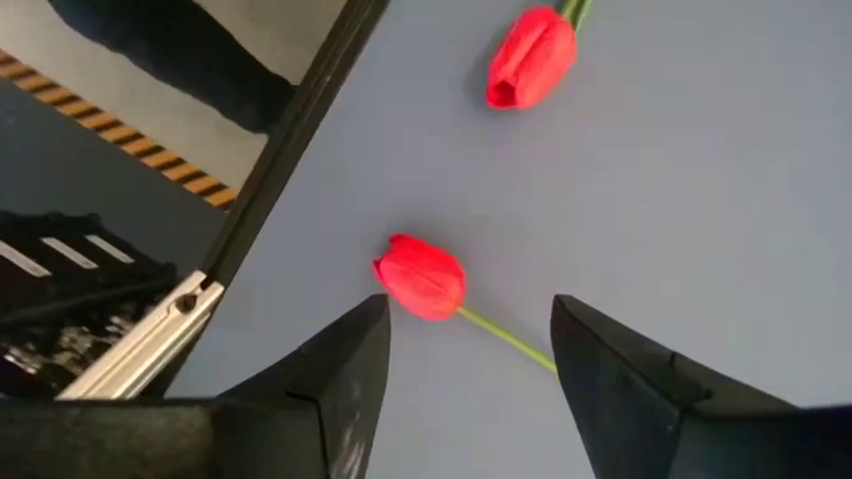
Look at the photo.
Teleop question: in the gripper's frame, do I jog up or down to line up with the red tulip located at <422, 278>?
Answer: down
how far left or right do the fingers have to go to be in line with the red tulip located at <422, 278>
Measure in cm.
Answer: left by 1.5
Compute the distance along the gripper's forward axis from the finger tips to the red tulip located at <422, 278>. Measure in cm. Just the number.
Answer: 8.9
